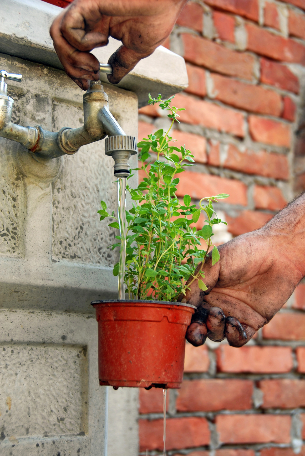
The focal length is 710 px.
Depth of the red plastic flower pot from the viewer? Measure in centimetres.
approximately 77.8 cm
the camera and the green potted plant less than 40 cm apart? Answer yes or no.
no
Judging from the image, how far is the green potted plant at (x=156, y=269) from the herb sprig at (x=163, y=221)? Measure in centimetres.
approximately 6.2 cm
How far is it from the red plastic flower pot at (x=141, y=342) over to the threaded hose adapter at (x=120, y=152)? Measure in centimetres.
approximately 20.8 cm
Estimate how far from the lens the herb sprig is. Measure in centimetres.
approximately 85.6 cm
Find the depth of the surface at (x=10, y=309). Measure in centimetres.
approximately 84.4 cm
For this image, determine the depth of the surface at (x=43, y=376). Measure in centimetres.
approximately 85.8 cm
